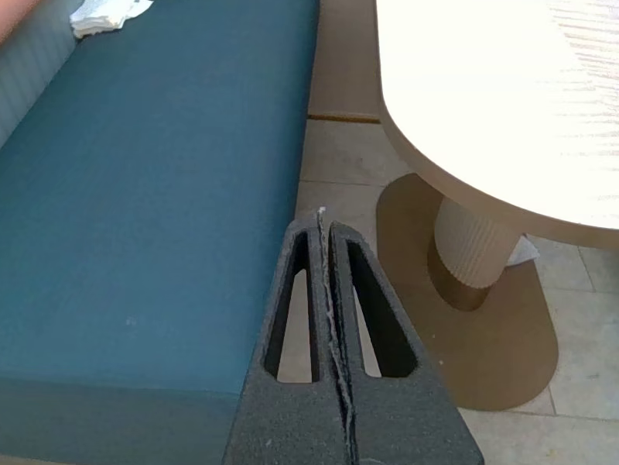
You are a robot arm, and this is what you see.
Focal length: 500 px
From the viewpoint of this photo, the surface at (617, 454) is 96.8 centimetres away.
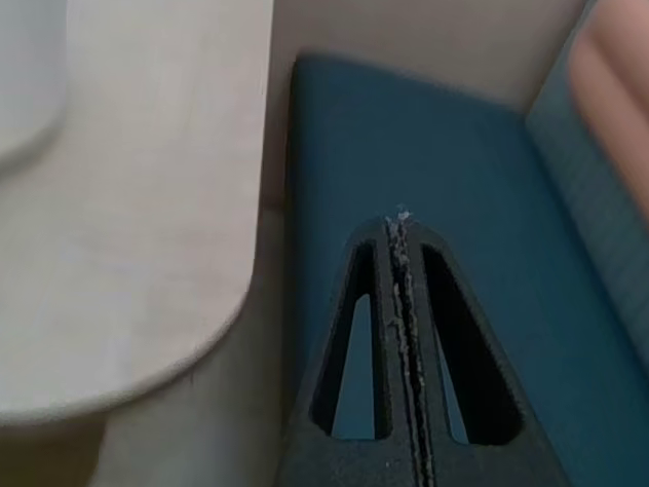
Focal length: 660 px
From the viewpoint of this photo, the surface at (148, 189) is 47.5 centimetres away.
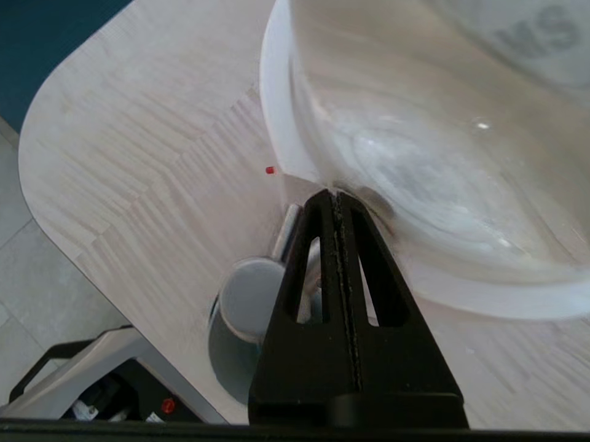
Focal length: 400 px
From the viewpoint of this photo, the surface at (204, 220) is 39.7 centimetres away.
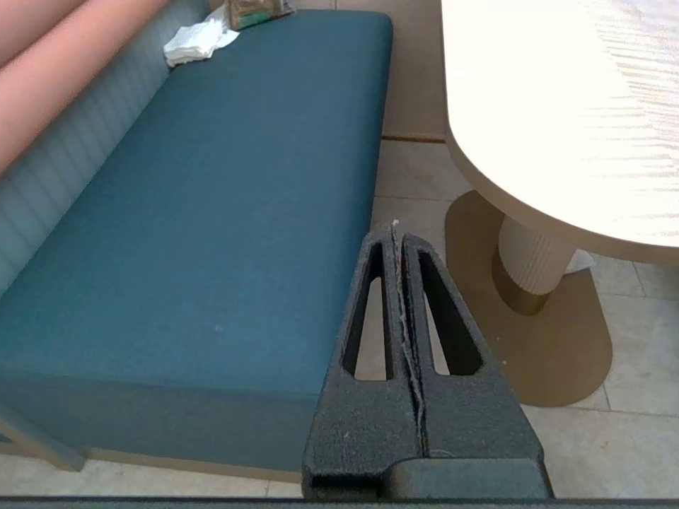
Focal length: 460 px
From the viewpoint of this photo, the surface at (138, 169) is 80.8 centimetres away.
